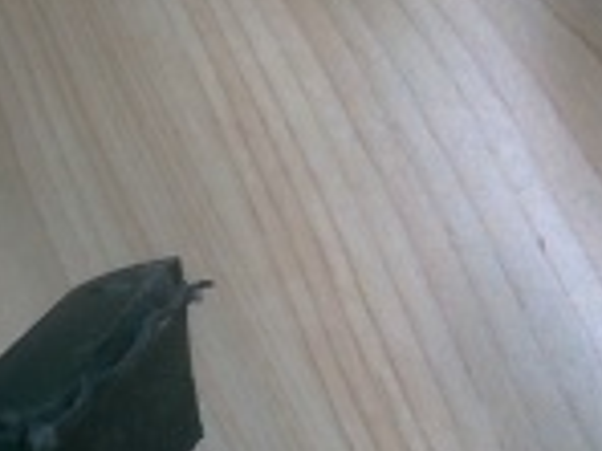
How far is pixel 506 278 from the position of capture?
0.162 m

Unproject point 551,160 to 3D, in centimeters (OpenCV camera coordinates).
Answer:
(4.9, -1.3, 17.0)

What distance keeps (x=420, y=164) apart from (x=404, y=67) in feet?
0.077

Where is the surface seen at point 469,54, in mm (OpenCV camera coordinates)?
(36, -36, 183)

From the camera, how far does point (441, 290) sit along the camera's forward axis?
0.164 meters

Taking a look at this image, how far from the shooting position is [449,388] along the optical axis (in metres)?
0.156

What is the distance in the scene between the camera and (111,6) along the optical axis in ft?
0.681

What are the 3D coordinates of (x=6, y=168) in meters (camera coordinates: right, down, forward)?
(-0.060, -0.012, 0.196)

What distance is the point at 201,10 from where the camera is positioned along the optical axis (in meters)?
0.202

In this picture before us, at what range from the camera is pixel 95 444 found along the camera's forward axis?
7.4 cm

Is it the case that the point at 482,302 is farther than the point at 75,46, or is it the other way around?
the point at 75,46

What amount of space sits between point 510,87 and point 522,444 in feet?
0.239

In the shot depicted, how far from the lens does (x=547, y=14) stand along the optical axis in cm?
18.3

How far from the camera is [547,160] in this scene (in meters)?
0.170

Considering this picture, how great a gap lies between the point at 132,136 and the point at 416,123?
0.195ft

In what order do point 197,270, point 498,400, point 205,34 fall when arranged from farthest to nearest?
point 205,34, point 197,270, point 498,400

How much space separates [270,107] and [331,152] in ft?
0.057

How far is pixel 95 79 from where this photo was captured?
0.657 feet

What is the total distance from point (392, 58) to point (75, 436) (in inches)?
5.19

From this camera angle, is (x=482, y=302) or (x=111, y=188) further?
(x=111, y=188)

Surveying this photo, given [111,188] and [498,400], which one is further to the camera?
[111,188]

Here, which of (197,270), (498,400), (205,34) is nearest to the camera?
(498,400)

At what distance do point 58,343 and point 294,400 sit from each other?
8.6 centimetres
